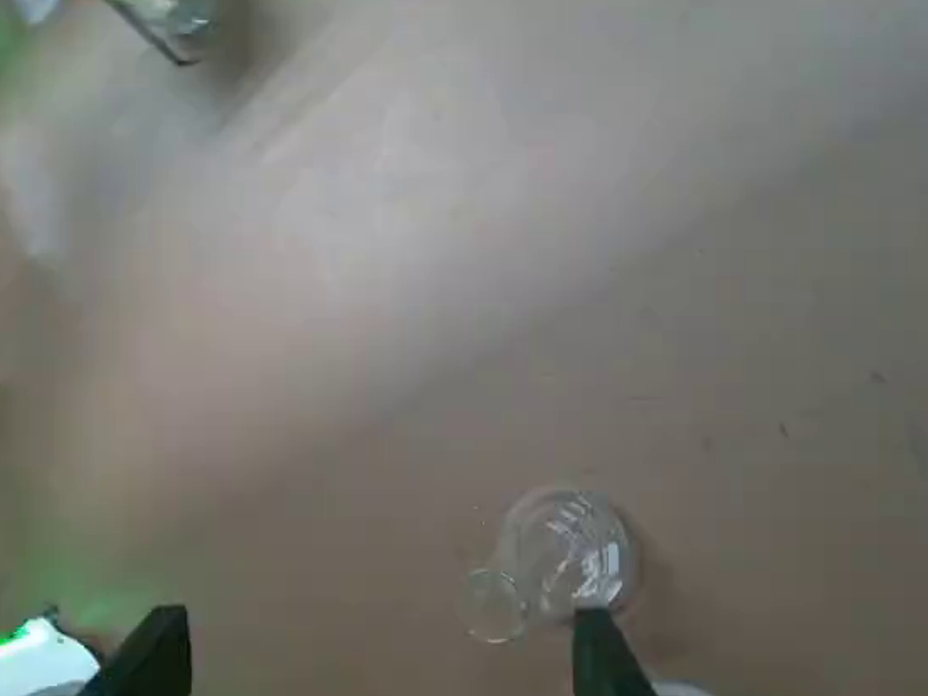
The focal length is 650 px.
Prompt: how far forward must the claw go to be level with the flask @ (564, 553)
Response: 0.273 m

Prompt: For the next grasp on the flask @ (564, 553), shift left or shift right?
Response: right

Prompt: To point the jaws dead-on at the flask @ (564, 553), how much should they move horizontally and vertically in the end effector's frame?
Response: 0.103 m right and 0.091 m down

